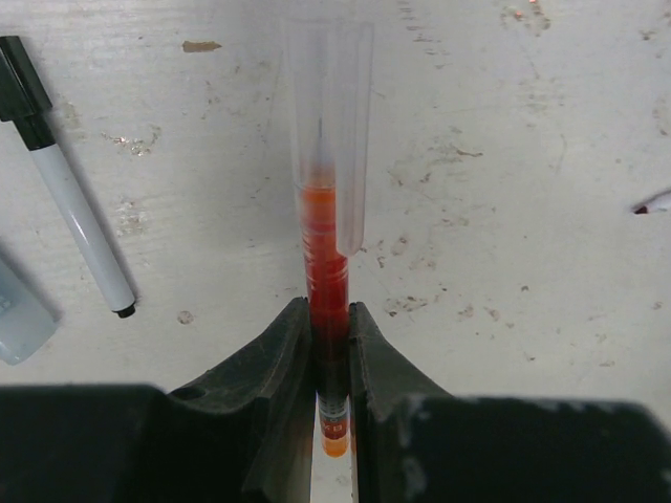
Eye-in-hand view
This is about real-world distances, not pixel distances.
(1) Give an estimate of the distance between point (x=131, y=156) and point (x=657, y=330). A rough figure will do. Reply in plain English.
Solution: Just about 0.30 m.
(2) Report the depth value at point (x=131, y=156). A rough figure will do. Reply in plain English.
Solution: Around 0.17 m.
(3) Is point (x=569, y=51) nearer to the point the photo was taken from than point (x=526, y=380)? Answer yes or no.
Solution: Yes.
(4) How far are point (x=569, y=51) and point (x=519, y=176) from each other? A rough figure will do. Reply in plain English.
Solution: About 0.05 m apart.
